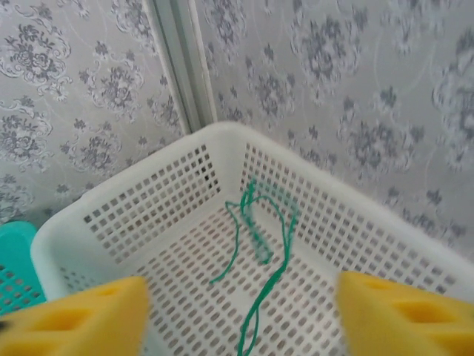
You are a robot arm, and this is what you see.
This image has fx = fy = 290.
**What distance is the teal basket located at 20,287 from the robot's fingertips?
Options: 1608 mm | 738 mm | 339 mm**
339 mm

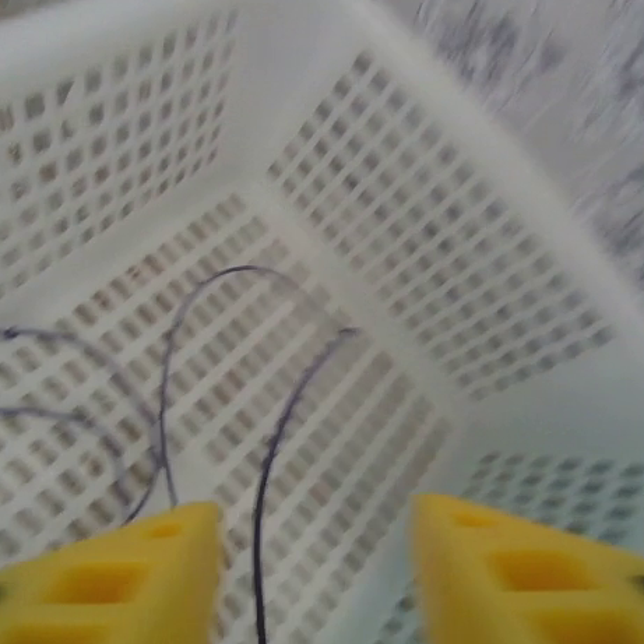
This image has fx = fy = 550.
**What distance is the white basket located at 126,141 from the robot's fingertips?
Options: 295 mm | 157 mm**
157 mm

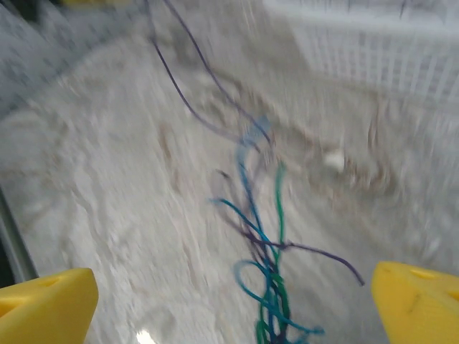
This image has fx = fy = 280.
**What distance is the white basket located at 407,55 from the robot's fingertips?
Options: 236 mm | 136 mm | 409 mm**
236 mm

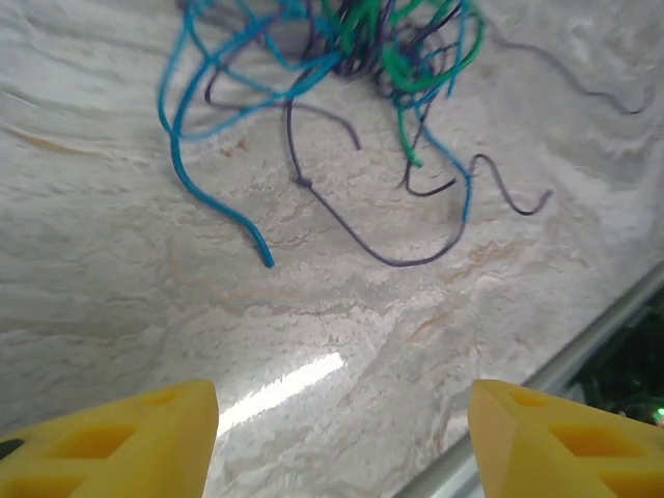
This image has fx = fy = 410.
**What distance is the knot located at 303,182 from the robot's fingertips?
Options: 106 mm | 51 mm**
106 mm

